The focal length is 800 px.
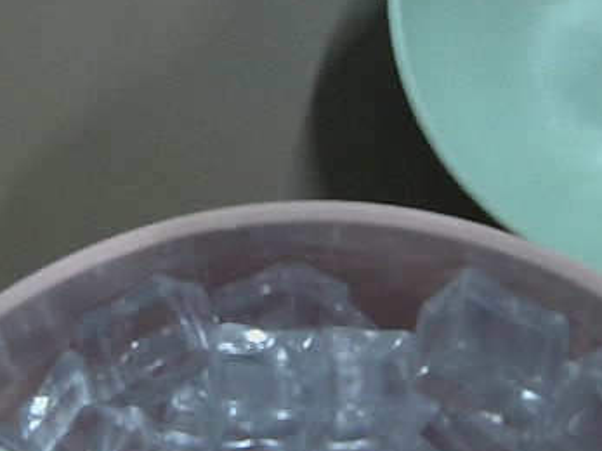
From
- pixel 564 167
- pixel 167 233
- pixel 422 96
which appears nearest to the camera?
pixel 167 233

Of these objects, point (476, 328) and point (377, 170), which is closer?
point (476, 328)

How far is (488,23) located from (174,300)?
12.4 cm

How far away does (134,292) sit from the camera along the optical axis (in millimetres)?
162

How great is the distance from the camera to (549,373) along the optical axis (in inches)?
6.23

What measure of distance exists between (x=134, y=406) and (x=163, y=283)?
2.6cm

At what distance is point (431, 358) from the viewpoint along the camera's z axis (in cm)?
16.6

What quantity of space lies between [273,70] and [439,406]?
0.113 meters

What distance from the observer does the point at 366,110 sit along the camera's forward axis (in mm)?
236

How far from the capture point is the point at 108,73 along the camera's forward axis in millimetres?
235

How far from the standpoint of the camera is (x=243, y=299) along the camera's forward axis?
16.9 cm

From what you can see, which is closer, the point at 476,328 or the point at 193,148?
the point at 476,328

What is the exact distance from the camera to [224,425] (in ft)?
0.549

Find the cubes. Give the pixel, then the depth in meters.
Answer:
(283, 437), 0.168 meters

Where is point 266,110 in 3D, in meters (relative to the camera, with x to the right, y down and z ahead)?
(-0.010, -0.034, 0.235)

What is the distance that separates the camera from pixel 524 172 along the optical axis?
0.729 feet

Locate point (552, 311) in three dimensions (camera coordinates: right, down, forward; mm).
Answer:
(47, 16, 154)

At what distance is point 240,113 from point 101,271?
9.3 centimetres
